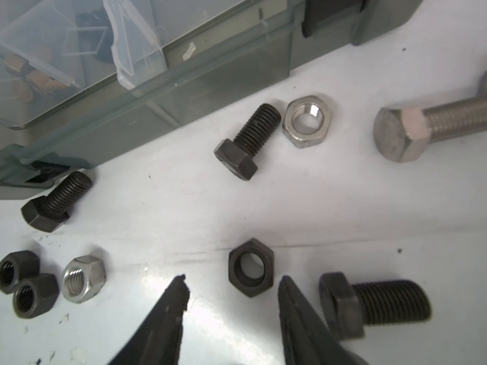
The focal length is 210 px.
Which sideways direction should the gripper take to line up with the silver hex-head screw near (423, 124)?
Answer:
right
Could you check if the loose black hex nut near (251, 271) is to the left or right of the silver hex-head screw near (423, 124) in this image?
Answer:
left
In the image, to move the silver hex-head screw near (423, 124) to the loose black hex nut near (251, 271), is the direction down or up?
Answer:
down
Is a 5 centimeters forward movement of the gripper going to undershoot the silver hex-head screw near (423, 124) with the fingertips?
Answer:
no
